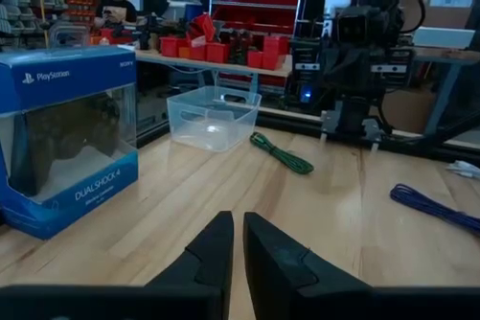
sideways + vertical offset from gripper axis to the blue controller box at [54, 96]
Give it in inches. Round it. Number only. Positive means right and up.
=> (-6, 1)
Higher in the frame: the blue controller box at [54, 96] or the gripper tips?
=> the blue controller box at [54, 96]
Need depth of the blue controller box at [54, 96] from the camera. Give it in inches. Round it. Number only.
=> 12
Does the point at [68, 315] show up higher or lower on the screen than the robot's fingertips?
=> lower
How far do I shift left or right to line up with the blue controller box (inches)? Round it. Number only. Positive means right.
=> -6
